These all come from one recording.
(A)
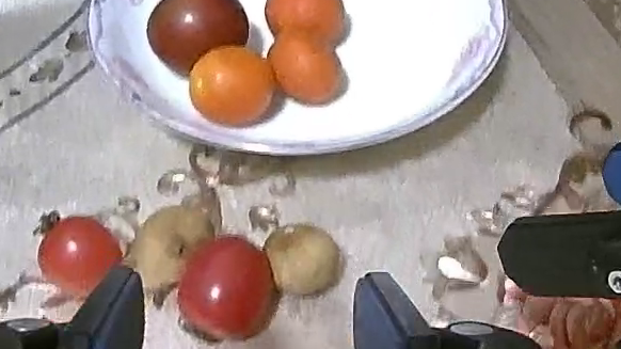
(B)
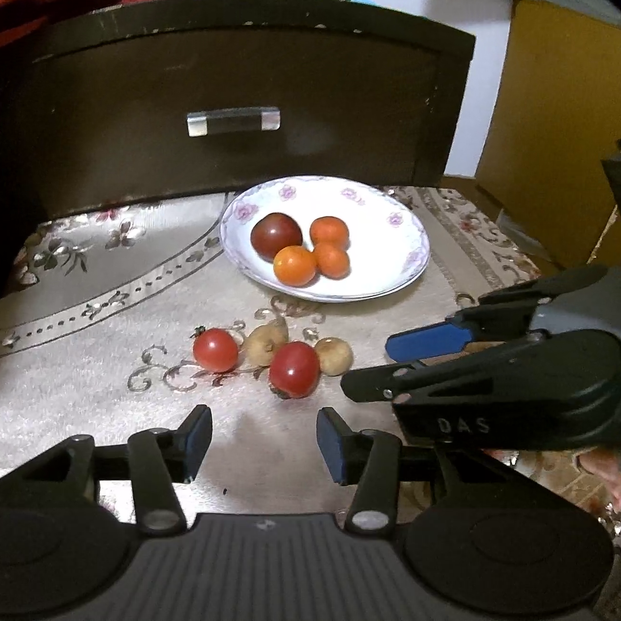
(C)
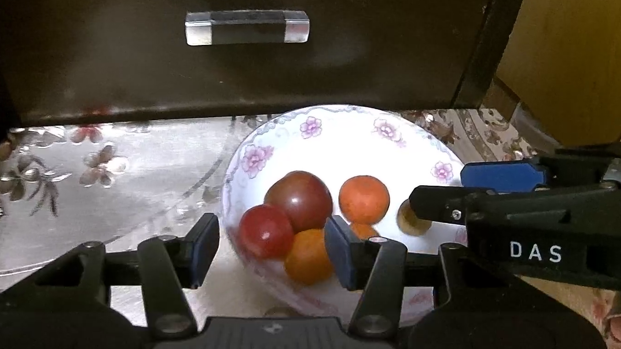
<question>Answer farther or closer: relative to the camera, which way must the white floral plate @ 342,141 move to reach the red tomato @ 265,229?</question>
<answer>closer</answer>
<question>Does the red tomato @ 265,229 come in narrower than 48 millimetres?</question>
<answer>yep</answer>
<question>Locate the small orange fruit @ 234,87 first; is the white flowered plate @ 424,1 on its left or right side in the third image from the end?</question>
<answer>right</answer>
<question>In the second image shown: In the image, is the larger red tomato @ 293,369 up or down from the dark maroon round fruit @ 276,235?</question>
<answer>down</answer>
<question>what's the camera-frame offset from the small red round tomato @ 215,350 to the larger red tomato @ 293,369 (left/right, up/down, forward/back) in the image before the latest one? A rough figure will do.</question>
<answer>right 49 millimetres, down 11 millimetres and back 14 millimetres</answer>
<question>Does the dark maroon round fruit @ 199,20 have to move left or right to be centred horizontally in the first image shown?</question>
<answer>right</answer>
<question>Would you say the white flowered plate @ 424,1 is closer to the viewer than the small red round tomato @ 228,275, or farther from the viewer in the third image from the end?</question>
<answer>farther</answer>
